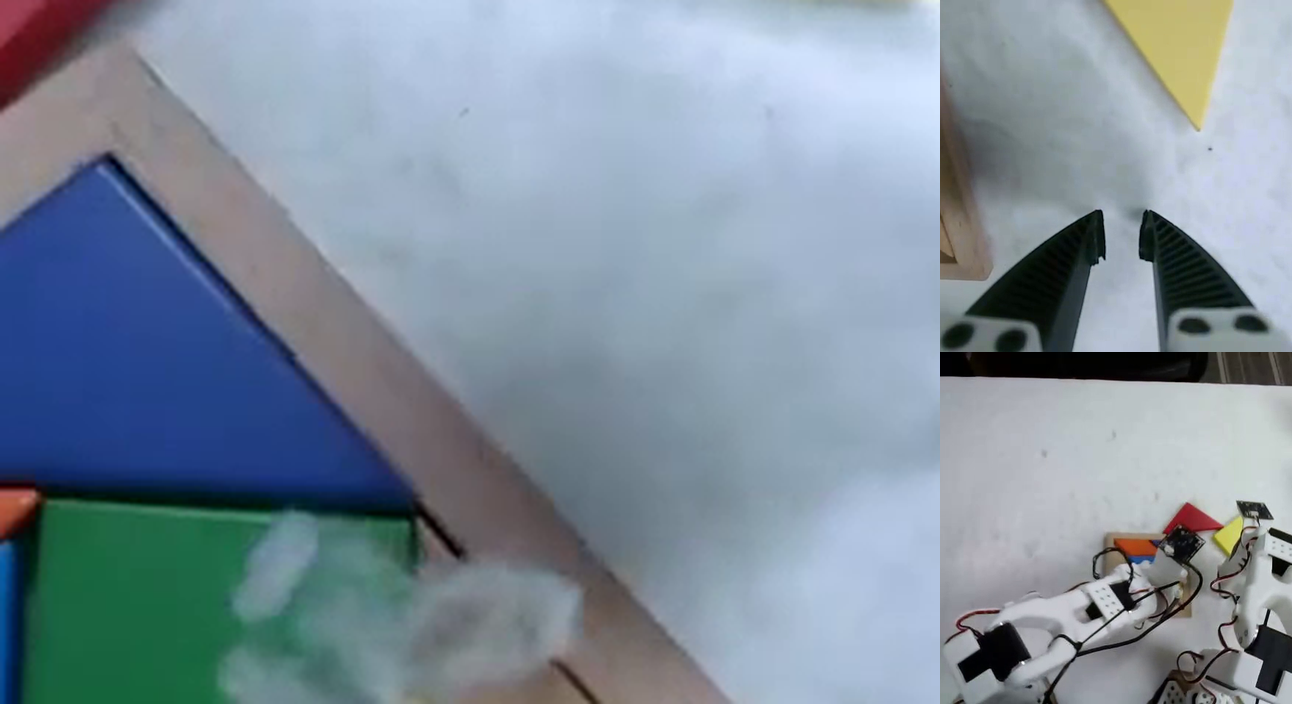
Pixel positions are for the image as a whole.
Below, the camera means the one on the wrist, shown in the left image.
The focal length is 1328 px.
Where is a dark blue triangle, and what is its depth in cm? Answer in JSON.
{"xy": [74, 348], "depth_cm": 13.1}
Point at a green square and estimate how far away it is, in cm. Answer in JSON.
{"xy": [153, 676], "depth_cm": 12.4}
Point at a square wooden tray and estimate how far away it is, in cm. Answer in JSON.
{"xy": [493, 481], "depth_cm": 13.4}
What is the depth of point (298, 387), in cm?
13.3
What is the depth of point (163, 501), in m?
0.130
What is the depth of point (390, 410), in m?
0.134
